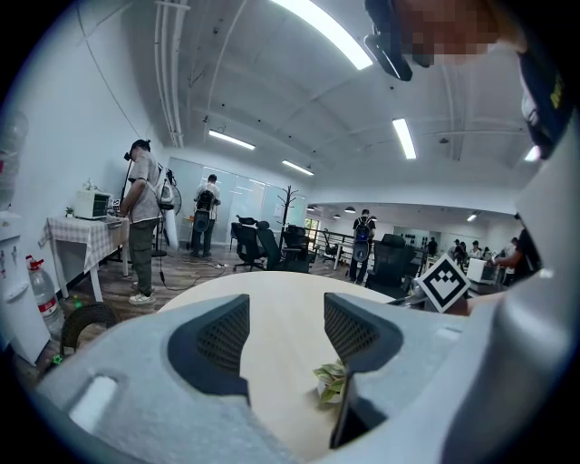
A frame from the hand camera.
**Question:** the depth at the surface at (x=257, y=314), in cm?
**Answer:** 38.3 centimeters

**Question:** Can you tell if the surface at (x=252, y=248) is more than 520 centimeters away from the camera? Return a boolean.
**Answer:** False

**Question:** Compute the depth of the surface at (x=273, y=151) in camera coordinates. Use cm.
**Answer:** 458.7 centimeters

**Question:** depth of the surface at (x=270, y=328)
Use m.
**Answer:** 0.337 meters

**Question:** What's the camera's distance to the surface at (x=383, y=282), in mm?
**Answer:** 1598 millimeters

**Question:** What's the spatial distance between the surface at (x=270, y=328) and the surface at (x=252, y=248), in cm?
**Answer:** 202.3 centimeters

